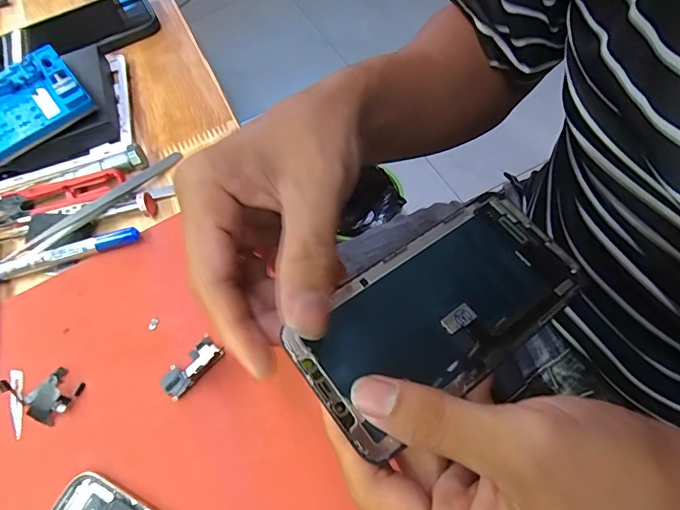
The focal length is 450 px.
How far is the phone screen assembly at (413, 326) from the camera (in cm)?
20.3
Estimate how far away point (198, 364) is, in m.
0.244
